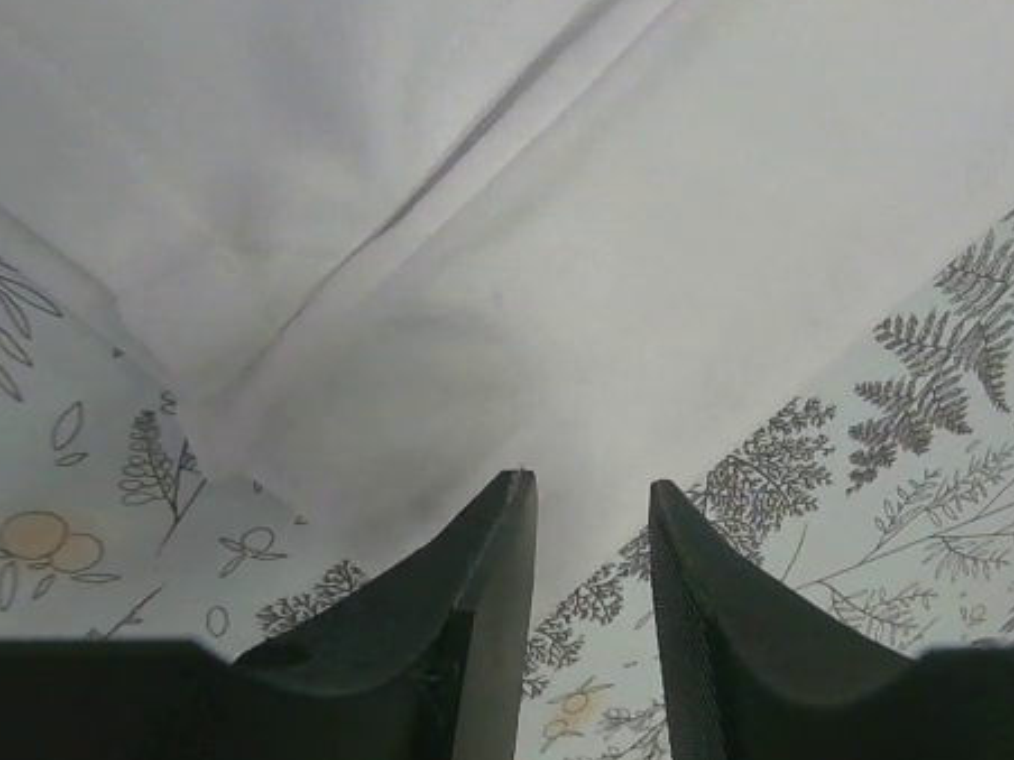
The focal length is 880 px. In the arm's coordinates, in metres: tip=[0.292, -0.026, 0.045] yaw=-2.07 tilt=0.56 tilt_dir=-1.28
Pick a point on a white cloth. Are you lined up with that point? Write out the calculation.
White cloth: pixel (209, 84)
Going straight down, the gripper lands at: (521, 410)
Error right in the picture ≈ -0.046 m
Error up in the picture ≈ 0.065 m
Picture right, in the arm's axes = (cos(yaw), sin(yaw)) = (cos(-2.07), sin(-2.07)) = (-0.479, -0.878)
Picture up, in the arm's axes = (-sin(yaw), cos(yaw)) = (0.878, -0.479)
Move = error right × picture right + error up × picture up = -0.046 × (-0.479, -0.878) + 0.065 × (0.878, -0.479) = (0.079, 0.009) m
New position = tip + move = (0.292, -0.026) + (0.079, 0.009) = (0.371, -0.017) m
Distance to move = √(0.079² + 0.009²) = 0.080 m
Lined up (within 0.02 m)? 0.080 ≥ 0.02, so no
